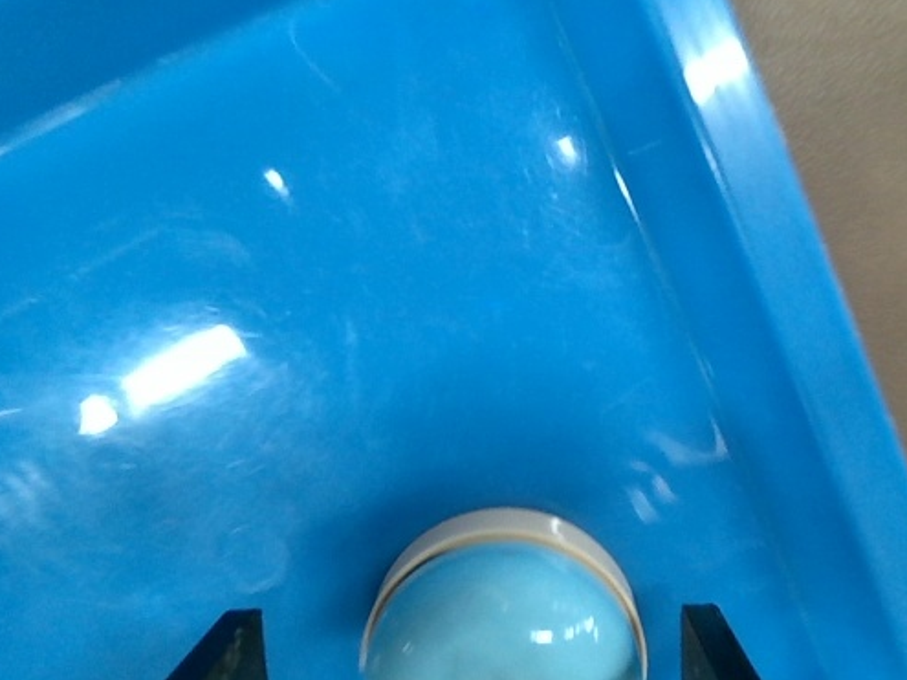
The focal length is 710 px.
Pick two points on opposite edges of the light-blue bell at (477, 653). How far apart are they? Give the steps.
Actual size ≈ 6.2 cm
Edge pixels: (360, 653), (647, 653)
Size in the image = 647 - 360 = 287 px
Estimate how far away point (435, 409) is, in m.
0.162
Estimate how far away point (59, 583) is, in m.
0.167
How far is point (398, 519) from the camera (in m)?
0.166
